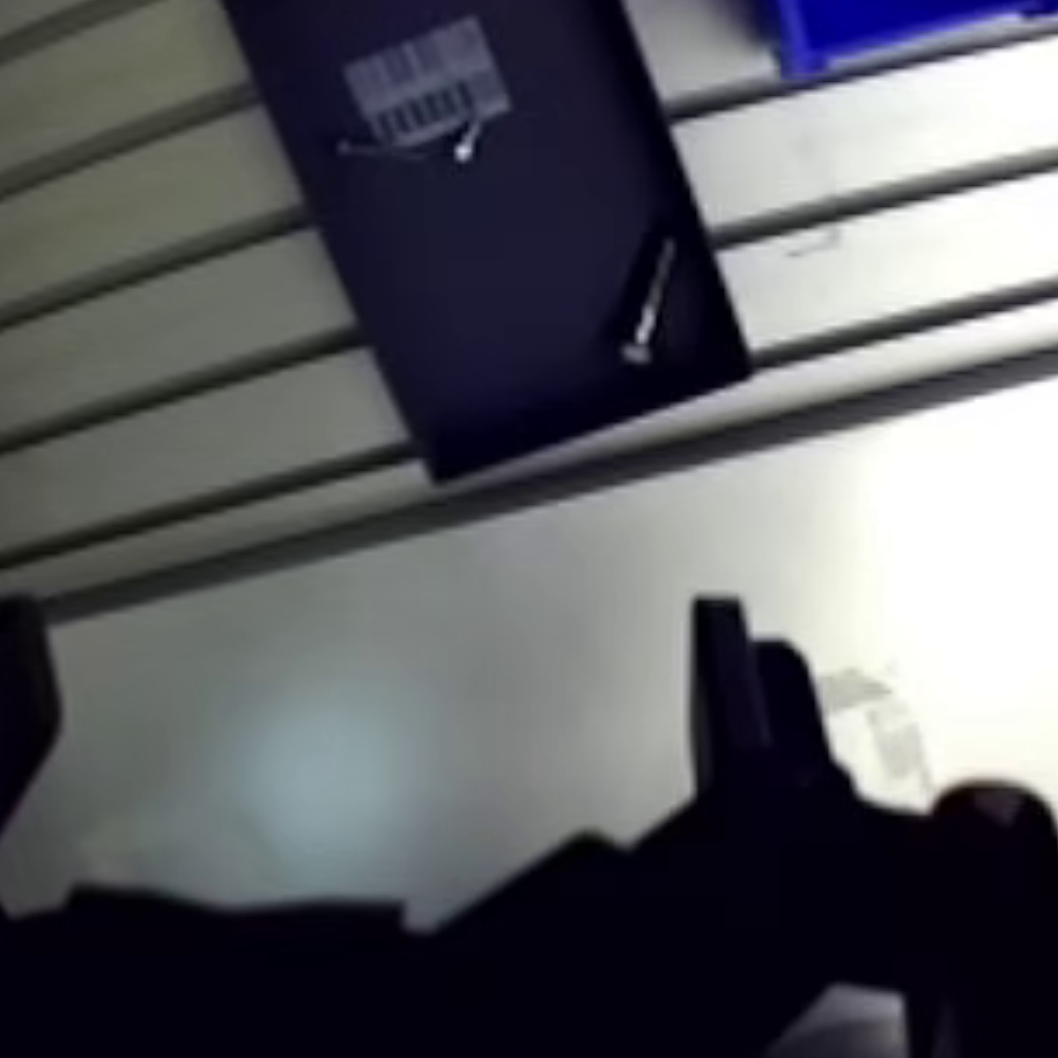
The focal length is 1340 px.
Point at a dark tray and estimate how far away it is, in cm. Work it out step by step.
Location: (424, 5)
Edges: (319, 224), (654, 90)
Size in the image = √((654 − 319)² + (224 − 90)²) = 361 px
Real size ≈ 12.7 cm
Distance from the camera = focal length × real size / size in the image = 1340 × 12.7 / 361 = 47.1 cm
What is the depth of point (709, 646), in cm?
15.1
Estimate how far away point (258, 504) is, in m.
0.53
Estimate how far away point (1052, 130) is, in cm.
46.0
